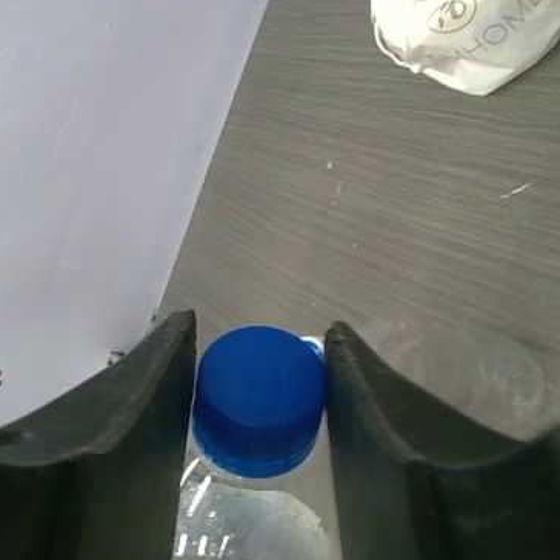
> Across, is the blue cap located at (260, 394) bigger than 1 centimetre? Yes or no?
Yes
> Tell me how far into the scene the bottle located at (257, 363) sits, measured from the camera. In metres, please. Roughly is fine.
Roughly 0.13 metres.
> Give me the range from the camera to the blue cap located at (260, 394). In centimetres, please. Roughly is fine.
I'd say 13 centimetres.
